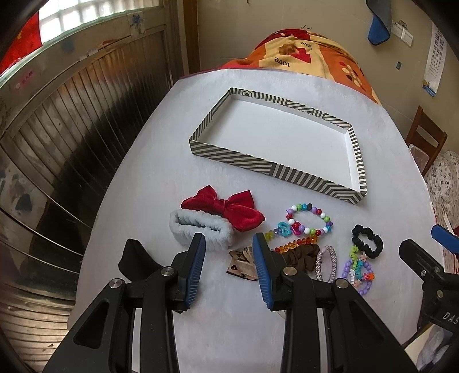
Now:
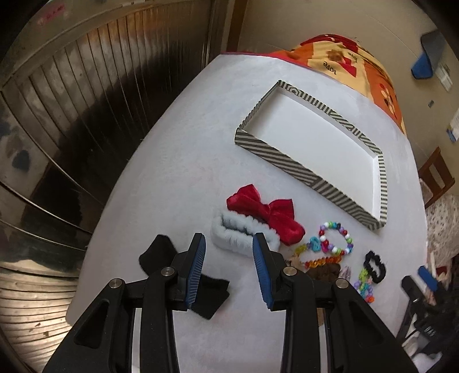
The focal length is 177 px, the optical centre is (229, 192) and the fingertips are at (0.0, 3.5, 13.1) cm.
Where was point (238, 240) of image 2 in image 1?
[191, 233]
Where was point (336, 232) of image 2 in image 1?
[308, 213]
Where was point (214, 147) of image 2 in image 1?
[175, 162]
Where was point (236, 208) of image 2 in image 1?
[189, 206]
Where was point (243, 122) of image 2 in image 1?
[195, 134]
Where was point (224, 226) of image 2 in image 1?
[178, 223]
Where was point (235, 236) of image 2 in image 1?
[187, 229]
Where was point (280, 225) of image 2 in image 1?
[236, 215]
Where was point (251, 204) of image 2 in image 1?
[206, 201]
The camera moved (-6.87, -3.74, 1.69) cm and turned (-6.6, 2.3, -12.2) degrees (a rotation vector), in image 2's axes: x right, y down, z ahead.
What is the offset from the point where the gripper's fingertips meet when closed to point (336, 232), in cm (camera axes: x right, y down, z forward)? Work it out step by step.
Match in image 1: (308, 213)
Lens distortion: too large to triangulate
Estimated depth ≈ 25.0 cm
Right of the camera ≈ 17.7 cm
Down from the camera ≈ 6.7 cm
From the fingertips = (right, down, depth) − fingertips = (17.7, 6.7, 25.0) − (0.0, 3.5, 13.1) = (17.7, 3.2, 11.9) cm
Between the fingers? no
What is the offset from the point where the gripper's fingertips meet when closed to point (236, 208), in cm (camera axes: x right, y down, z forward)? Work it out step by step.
Match in image 1: (189, 206)
Lens distortion: small
With the camera's turn undone = (189, 206) rotated by (6.6, -2.3, 12.2) degrees = (182, 176)
Parallax in x = 182 − 236 = -54 px
Pixels from centre = 182 − 229 = -47 px
Depth = (focal length × move right − pixels from centre × move ahead) ÷ parallax = (177 × (-6.87) − (-47) × 1.69) ÷ (-54) = (-1215.99 − (-79.43)) ÷ (-54) = -1136.56 ÷ (-54) = 21.0 cm
Right of the camera = (x − centre x) × depth ÷ focal length = (236 − 229) × 21.0 ÷ 177 = 0.8 cm
Down from the camera = (y − centre y) × depth ÷ focal length = (208 − 192) × 21.0 ÷ 177 = 1.9 cm
From the fingertips = (right, down, depth) − fingertips = (0.8, 1.9, 21.0) − (0.0, 3.5, 13.1) = (0.8, -1.6, 7.9) cm
Between the fingers? no
